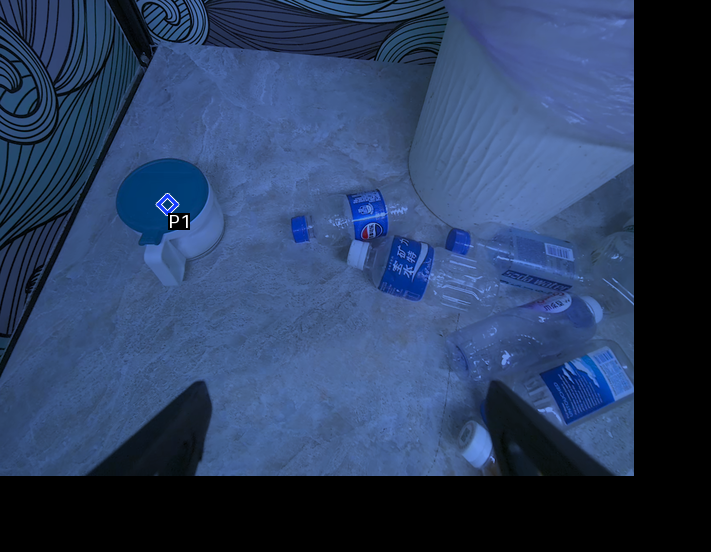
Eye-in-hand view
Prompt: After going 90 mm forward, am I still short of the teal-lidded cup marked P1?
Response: yes

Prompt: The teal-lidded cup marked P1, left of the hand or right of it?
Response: left

